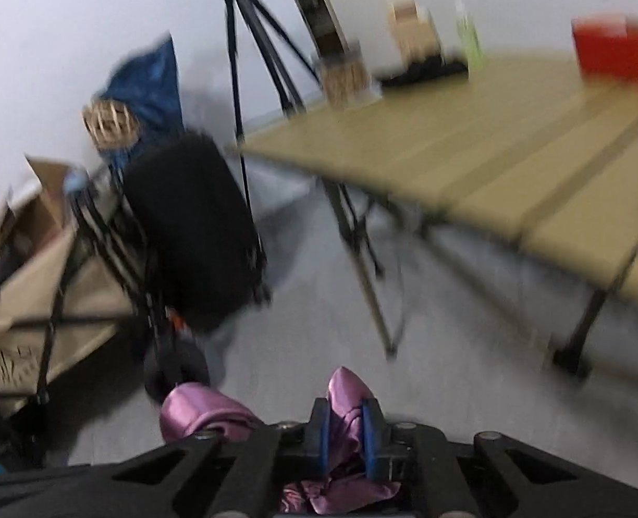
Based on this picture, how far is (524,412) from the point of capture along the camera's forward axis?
1.824ft

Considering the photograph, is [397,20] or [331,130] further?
[397,20]

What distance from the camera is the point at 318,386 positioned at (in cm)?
79.6

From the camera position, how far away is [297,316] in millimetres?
1020

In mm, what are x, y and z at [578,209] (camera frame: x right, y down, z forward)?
(134, -31, 169)

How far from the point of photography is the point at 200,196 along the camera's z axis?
0.946m

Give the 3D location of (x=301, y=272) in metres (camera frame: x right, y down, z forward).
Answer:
(-0.053, 0.042, 1.187)

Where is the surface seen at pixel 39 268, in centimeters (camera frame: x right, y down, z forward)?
(-60.6, -0.5, 68.3)

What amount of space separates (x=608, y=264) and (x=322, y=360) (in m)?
0.767

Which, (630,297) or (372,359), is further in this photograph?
(372,359)

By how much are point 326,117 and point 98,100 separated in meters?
0.831

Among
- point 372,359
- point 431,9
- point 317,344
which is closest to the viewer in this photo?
point 372,359

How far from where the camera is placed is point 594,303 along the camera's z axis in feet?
0.421

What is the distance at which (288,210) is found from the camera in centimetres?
151.2

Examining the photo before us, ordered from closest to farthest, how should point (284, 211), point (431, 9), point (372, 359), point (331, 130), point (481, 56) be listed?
1. point (331, 130)
2. point (481, 56)
3. point (372, 359)
4. point (284, 211)
5. point (431, 9)

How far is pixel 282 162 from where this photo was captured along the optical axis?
43.3 cm

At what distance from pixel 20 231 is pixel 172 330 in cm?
48.3

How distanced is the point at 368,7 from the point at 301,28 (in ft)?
5.102

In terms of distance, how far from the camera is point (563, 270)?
5.71 inches

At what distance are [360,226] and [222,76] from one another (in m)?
0.931

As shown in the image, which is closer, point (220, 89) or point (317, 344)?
point (317, 344)

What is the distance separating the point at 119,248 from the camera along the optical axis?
745 mm

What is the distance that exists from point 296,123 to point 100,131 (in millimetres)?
739
